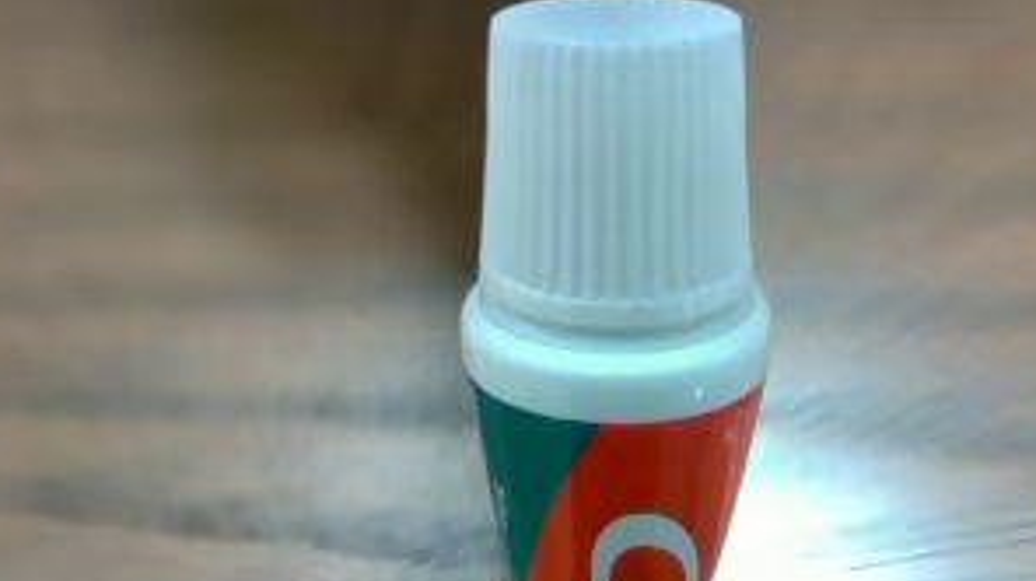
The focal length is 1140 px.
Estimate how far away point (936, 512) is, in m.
0.150
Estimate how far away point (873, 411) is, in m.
0.146
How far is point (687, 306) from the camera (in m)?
0.069
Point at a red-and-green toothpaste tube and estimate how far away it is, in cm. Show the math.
Location: (614, 316)
Edge pixels: (488, 455), (747, 455)
Apparent size = 747 - 488 = 259 px
Actual size ≈ 1.7 cm
Distance = focal length × actual size / apparent size = 1140 × 1.7 / 259 = 7.5 cm
